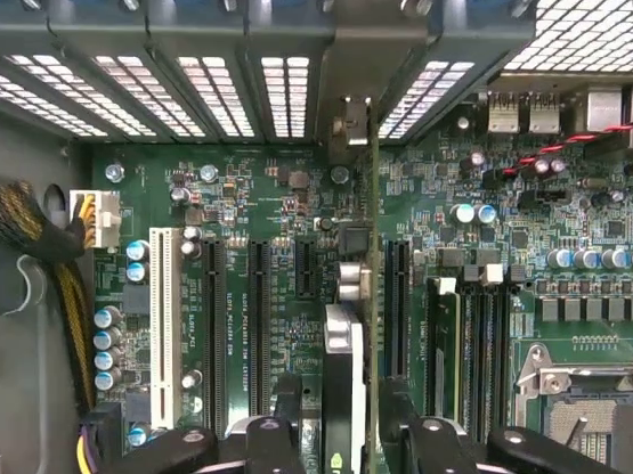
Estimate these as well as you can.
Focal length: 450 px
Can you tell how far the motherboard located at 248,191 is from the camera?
Around 20.5 cm.
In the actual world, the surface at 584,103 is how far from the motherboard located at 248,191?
Around 14.6 cm.
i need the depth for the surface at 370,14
Around 9.6 cm.
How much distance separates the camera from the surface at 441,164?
Around 20.8 cm.
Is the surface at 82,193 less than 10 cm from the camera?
No.
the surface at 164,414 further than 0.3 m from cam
No.
